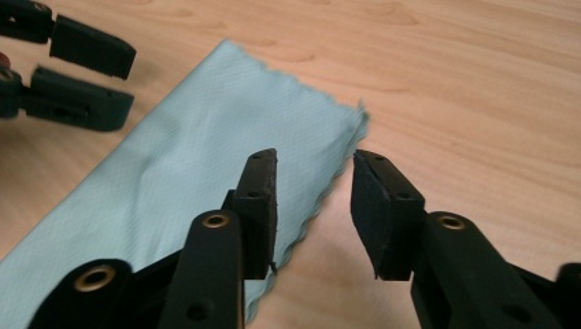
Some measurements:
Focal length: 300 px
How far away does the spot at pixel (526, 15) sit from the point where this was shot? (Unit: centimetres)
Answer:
19.7 centimetres
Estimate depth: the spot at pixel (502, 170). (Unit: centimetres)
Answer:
14.5 centimetres
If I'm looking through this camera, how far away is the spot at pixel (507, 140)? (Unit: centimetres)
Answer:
15.3 centimetres
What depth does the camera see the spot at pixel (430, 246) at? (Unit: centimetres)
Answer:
6.5 centimetres
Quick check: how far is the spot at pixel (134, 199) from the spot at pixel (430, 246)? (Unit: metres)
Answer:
0.150 metres
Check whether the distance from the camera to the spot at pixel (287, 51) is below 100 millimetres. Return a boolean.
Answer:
False
